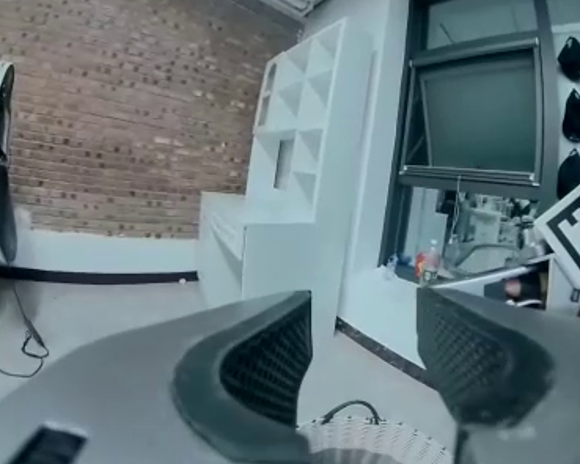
**Question:** From where this photo was taken, how far away is pixel x=201, y=211, in feet?
**Answer:** 6.1 ft from the camera.

**Question:** Does pixel x=407, y=310 lie beyond 9 ft of the camera? Write 1 for yes and 0 for no.
**Answer:** 0

**Question:** Now find how far pixel x=153, y=200 is from pixel x=440, y=63. (in feet)
**Answer:** About 7.6 ft apart.

